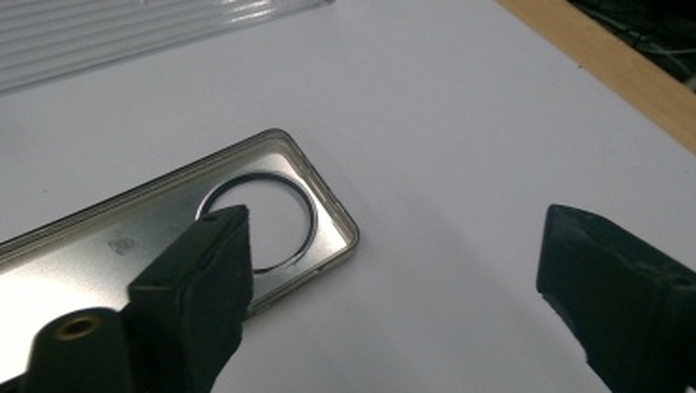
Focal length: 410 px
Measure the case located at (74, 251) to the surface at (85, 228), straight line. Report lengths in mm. 11 mm.
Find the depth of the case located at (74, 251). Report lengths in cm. 18.2 cm.
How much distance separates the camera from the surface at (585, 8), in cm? 155.4 cm.
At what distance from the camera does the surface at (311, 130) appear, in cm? 23.4 cm.
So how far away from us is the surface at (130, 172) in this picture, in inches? 8.1 in.
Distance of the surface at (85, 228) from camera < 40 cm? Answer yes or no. Yes.
